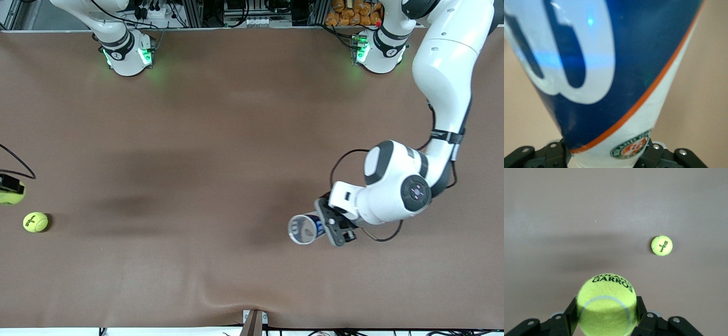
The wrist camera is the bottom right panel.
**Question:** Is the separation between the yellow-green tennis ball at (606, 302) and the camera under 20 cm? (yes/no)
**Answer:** yes

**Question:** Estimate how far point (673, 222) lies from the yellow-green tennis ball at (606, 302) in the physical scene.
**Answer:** ~44.0 cm

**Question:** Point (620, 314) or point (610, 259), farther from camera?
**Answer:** point (610, 259)

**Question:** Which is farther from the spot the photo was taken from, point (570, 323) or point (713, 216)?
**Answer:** point (713, 216)

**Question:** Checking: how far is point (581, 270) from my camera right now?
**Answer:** ~51.4 cm

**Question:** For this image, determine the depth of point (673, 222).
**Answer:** ~47.6 cm

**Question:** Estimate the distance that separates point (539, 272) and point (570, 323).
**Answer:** ~47.6 cm

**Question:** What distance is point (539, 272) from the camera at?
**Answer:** ~51.8 cm

